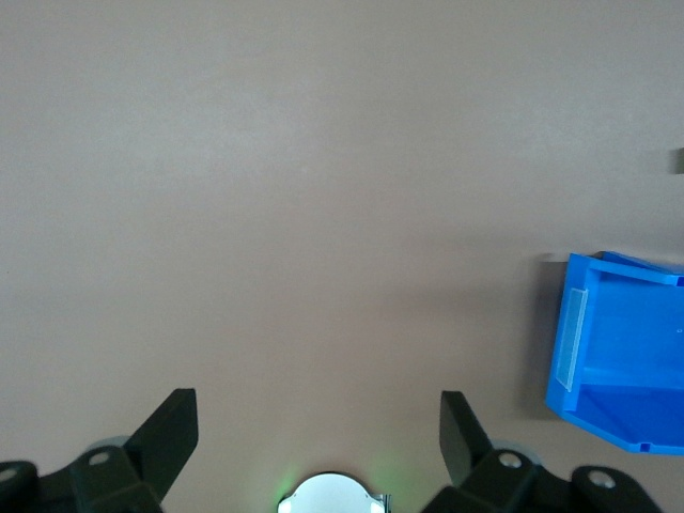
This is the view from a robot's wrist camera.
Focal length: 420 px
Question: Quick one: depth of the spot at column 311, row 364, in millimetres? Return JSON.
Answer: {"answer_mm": 673}

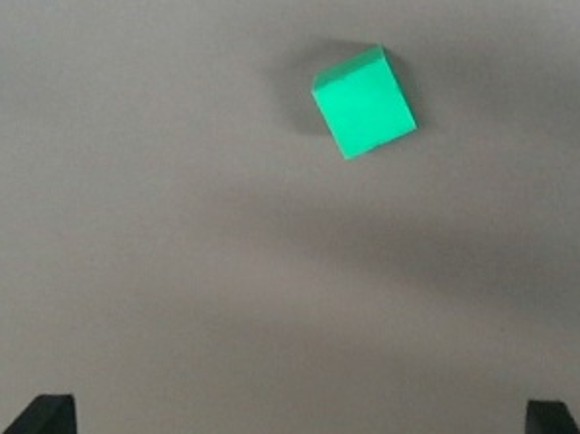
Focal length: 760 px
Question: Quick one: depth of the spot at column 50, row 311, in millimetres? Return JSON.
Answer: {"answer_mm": 394}

